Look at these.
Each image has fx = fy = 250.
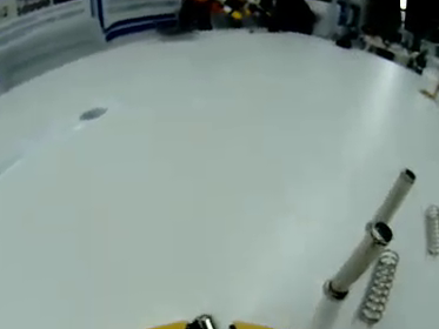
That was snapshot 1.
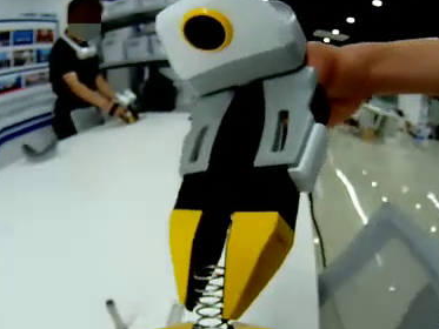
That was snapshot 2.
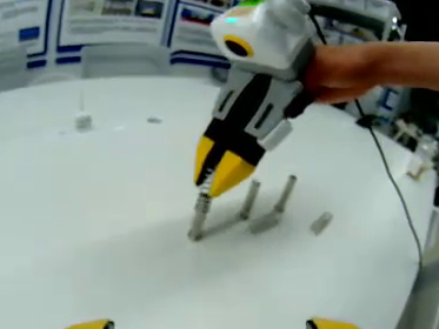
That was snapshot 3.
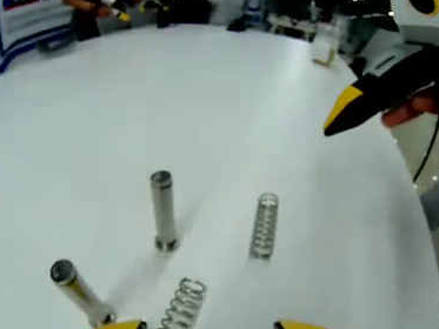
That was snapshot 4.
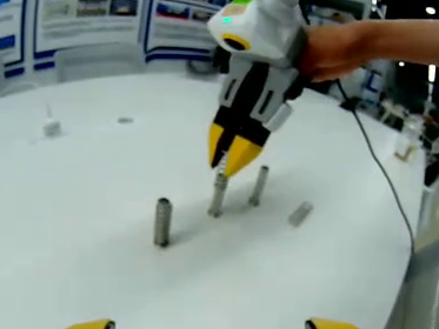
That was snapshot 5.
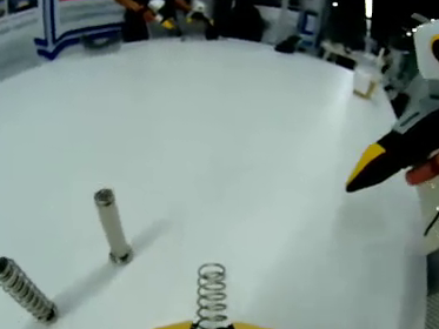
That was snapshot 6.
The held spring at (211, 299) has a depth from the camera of 5.3 inches.
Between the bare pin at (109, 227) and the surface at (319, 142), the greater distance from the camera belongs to the surface at (319, 142).
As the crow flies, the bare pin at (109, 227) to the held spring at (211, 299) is 3.0 inches.
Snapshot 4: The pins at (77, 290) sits 3.1 inches from the camera.
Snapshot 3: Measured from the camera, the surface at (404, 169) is 33.3 inches away.
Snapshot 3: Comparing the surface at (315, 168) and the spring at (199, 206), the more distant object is the surface at (315, 168).
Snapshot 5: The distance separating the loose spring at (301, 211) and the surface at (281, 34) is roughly 9.2 inches.
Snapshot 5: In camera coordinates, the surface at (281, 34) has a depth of 7.5 inches.
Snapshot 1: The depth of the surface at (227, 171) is 8.4 inches.
